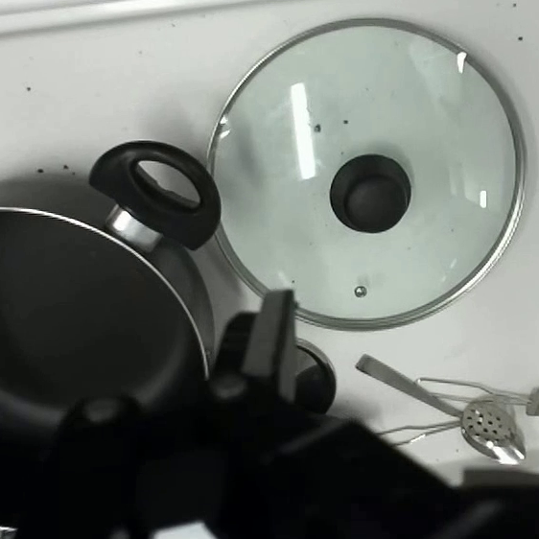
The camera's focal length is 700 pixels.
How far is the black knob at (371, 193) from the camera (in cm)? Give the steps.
Real span ≈ 6.0 cm
Edge pixels: (330, 193), (410, 193)
Span in the image = 410 - 330 = 80 px
Distance from the camera = focal length * real span / span in the image = 700 * 6.0 / 80 = 52.5 cm
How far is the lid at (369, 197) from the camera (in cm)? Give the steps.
Real span ≈ 24.7 cm
Edge pixels: (351, 21), (383, 326)
Span in the image = sqrt((383 - 351)^2 + (326 - 21)^2) = 307 px
Distance from the camera = focal length * real span / span in the image = 700 * 24.7 / 307 = 56.3 cm
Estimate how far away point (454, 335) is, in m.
0.60
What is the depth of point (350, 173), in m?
0.53
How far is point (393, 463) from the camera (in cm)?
9.1
